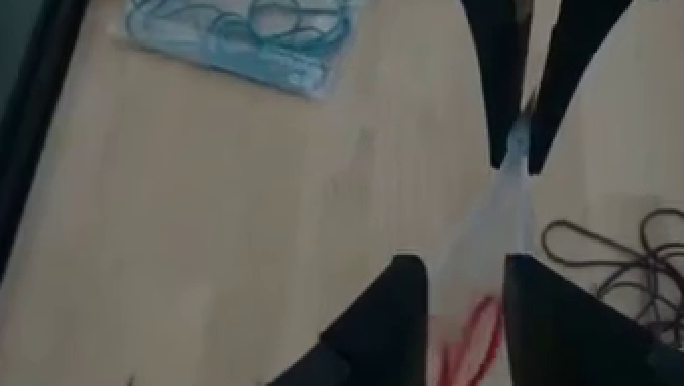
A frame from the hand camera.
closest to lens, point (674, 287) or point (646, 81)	point (674, 287)
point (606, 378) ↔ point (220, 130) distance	15 inches
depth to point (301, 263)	15 inches
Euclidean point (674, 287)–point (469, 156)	5 inches
